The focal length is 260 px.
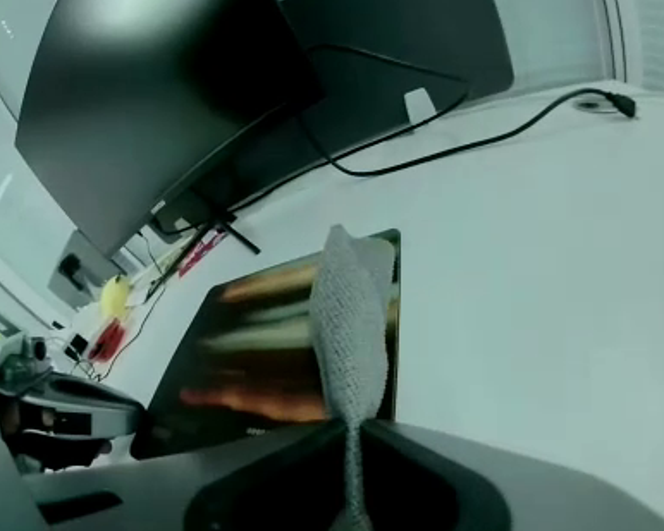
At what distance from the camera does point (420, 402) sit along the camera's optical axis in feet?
0.344

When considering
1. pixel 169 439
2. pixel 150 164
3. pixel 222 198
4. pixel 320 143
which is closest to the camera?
pixel 169 439

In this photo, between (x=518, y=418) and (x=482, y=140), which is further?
(x=482, y=140)

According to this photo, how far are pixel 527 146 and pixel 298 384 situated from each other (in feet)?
0.953

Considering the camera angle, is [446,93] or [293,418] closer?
[293,418]

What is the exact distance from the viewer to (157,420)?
0.614 ft

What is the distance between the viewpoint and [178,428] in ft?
0.548

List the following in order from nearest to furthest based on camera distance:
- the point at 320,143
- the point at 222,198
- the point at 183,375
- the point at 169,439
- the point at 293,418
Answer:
1. the point at 293,418
2. the point at 169,439
3. the point at 183,375
4. the point at 320,143
5. the point at 222,198

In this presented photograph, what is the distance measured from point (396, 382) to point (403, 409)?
15mm

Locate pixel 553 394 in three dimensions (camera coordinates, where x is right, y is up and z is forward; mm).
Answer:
(90, -51, 77)

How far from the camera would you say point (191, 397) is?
0.185 metres

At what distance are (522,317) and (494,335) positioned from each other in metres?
0.018

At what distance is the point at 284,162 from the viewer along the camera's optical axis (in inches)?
18.22

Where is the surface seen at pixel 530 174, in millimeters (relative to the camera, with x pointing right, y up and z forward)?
(162, 80, 177)

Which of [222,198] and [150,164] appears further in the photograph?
[222,198]

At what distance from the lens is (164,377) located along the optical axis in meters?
0.231

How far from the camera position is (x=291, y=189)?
444mm

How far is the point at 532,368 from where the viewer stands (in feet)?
0.291

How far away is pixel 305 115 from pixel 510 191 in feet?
1.132

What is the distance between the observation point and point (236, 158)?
1.523 ft

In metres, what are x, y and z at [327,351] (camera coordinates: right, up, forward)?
(-0.002, -0.041, 0.118)

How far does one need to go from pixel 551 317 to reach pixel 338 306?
0.106 metres

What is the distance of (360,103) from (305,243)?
256 millimetres
